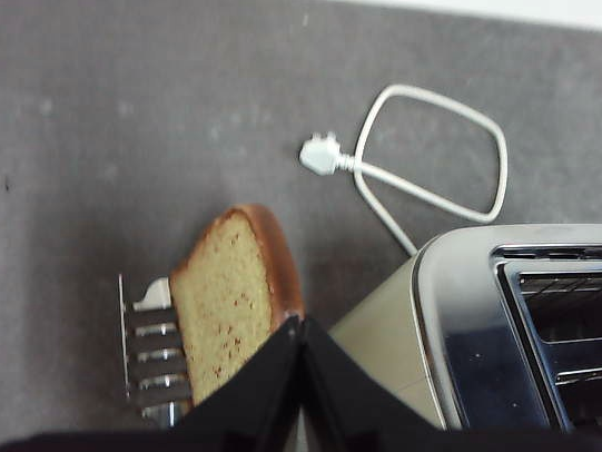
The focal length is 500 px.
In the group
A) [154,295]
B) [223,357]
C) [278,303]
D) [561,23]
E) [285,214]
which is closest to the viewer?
[278,303]

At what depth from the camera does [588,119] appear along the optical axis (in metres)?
0.68

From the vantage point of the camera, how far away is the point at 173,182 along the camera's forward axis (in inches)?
17.59

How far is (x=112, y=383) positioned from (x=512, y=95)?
58.1 centimetres

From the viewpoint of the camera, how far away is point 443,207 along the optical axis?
20.53 inches

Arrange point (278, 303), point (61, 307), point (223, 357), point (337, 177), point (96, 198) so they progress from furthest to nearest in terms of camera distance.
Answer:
1. point (337, 177)
2. point (96, 198)
3. point (61, 307)
4. point (223, 357)
5. point (278, 303)

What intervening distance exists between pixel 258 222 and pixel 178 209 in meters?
0.17

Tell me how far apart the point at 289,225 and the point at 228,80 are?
178 mm

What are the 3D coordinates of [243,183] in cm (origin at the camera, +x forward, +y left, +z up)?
(46.8, 5.4, 4.0)

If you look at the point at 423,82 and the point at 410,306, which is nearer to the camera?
the point at 410,306

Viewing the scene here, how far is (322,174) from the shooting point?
50.1 centimetres

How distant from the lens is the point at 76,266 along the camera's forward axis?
0.38 m

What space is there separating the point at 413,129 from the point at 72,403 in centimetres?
42.9

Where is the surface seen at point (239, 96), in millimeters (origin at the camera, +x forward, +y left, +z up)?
(521, 63, 134)

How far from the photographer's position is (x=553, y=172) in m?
0.61

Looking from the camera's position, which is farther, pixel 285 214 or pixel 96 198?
pixel 285 214

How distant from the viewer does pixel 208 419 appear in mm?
81

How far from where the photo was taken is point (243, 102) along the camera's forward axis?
51.8cm

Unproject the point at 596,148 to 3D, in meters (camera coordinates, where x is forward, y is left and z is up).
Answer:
(0.657, -0.381, 0.100)

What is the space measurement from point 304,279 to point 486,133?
319 millimetres

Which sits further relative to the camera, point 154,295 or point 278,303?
point 154,295

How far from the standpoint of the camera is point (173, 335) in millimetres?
377

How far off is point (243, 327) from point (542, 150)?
0.49m
